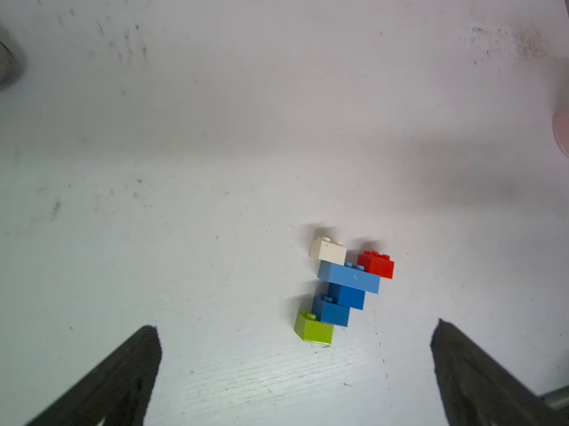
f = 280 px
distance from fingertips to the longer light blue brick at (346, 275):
224 millimetres
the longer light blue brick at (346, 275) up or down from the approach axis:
down
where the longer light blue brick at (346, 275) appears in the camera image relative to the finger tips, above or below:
above
